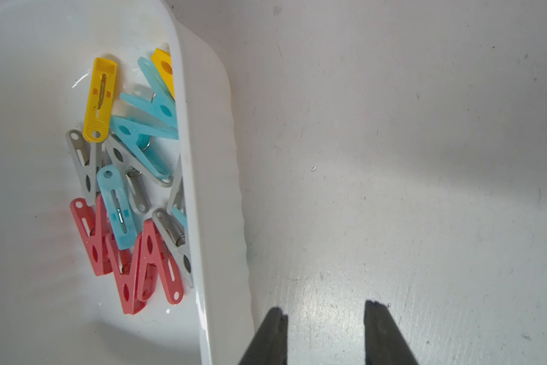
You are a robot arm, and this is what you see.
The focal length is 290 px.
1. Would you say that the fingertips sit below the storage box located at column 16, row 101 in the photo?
yes
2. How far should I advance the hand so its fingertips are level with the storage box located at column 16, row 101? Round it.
12 centimetres
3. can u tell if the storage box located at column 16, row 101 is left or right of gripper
left
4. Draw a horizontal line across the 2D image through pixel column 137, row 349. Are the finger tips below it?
no
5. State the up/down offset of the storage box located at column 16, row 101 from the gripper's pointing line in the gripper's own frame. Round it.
up 2 centimetres
